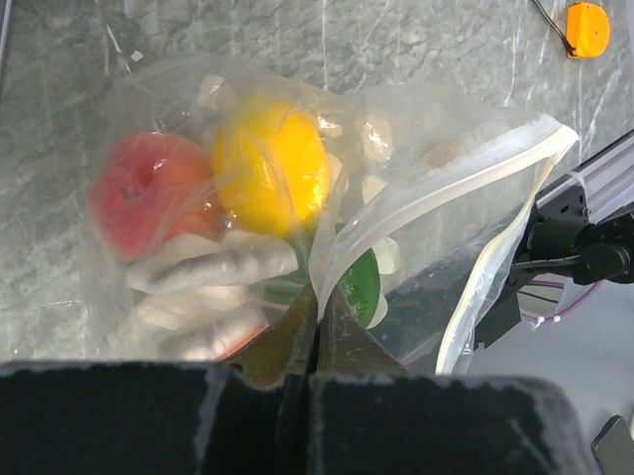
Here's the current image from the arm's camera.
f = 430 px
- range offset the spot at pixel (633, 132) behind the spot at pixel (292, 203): 34.4 centimeters
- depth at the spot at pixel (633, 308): 62.8 centimeters
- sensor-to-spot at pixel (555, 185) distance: 50.2 centimeters
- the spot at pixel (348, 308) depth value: 11.5 centimeters
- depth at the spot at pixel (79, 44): 27.2 centimeters
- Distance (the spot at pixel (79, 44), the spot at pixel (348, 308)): 26.1 centimeters
